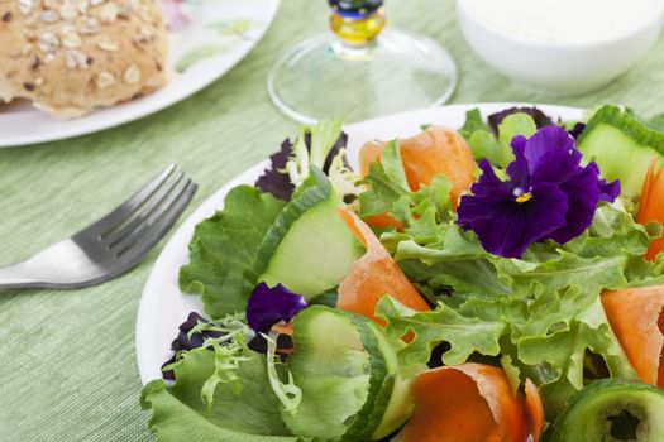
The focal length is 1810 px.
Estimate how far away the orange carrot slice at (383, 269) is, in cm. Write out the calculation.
Edge pixels: (342, 206), (421, 311)
Real size ≈ 4.0 cm
Apparent size = √((421 − 342)² + (311 − 206)²) = 131 px
Distance from the camera = focal length × real size / apparent size = 1810 × 4.0 / 131 = 55.3 cm
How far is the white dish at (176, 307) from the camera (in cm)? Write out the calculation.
Edge pixels: (138, 371), (575, 106)
Real size ≈ 17.1 cm
Apparent size = √((575 − 138)² + (371 − 106)²) = 511 px
Distance from the camera = focal length × real size / apparent size = 1810 × 17.1 / 511 = 60.6 cm
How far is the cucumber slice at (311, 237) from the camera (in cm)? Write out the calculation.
Edge pixels: (333, 188), (264, 282)
Real size ≈ 3.7 cm
Apparent size = √((333 − 264)² + (282 − 188)²) = 117 px
Distance from the camera = focal length × real size / apparent size = 1810 × 3.7 / 117 = 57.2 cm
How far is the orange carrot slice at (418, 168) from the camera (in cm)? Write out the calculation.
Edge pixels: (364, 145), (474, 181)
Real size ≈ 3.9 cm
Apparent size = √((474 − 364)² + (181 − 145)²) = 116 px
Distance from the camera = focal length × real size / apparent size = 1810 × 3.9 / 116 = 60.9 cm
